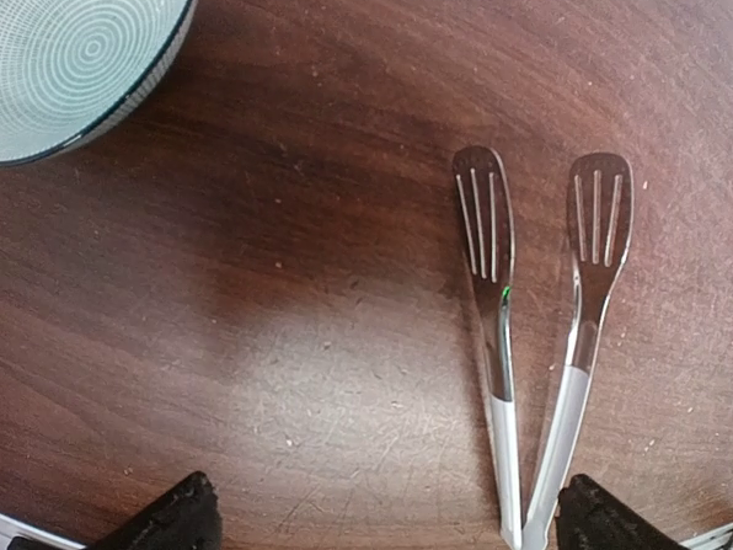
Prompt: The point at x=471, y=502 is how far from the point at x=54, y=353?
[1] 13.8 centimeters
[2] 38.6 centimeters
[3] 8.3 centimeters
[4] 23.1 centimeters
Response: [4]

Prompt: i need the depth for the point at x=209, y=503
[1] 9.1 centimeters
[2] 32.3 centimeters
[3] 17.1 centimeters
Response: [1]

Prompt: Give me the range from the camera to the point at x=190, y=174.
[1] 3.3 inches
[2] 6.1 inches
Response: [2]

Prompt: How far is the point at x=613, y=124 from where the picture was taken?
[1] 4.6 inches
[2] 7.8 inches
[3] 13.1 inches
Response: [2]

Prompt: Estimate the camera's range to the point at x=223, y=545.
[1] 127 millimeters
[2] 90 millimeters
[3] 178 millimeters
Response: [3]

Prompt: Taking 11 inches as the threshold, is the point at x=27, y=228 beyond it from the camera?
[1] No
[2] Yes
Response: [1]

